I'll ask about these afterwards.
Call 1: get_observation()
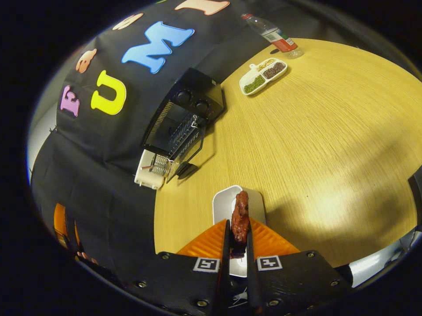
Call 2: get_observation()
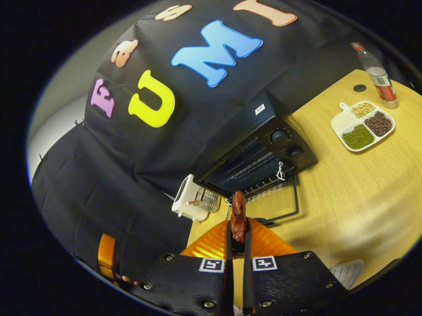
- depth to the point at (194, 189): 25.6 in
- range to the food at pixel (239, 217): 4.4 in
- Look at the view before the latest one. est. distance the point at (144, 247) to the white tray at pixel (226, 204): 50.7 in
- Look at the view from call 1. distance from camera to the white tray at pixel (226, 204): 8.6 in
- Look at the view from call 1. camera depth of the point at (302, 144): 6.5 in
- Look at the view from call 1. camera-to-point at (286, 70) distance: 9.7 in
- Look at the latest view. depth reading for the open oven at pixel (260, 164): 17.9 in
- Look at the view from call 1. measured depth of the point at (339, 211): 3.6 in
